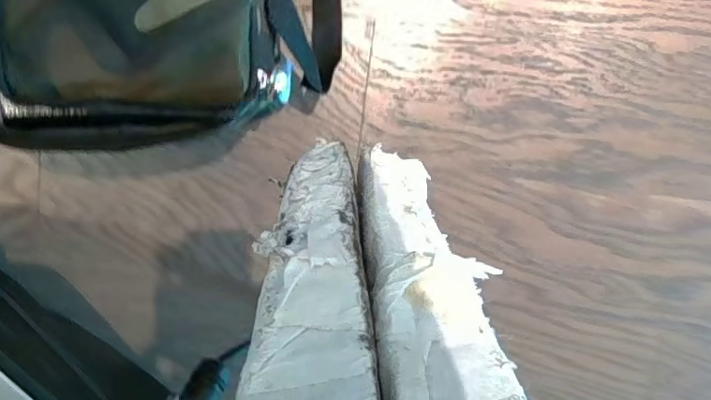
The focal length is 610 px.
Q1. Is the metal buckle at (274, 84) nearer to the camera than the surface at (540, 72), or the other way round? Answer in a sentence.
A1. The nearer to the camera, of the surface at (540, 72) and the metal buckle at (274, 84), is the metal buckle at (274, 84).

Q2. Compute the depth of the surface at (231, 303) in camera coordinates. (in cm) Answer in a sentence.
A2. Measured from the camera, the surface at (231, 303) is 56 centimetres away.

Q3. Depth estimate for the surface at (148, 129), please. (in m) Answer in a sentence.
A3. The surface at (148, 129) sits 0.38 metres from the camera.

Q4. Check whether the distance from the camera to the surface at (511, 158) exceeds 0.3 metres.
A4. Yes.

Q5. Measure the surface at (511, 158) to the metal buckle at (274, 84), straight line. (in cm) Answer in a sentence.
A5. The surface at (511, 158) and the metal buckle at (274, 84) are 25 centimetres apart.

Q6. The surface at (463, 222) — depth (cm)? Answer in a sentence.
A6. The surface at (463, 222) has a depth from the camera of 56 centimetres.

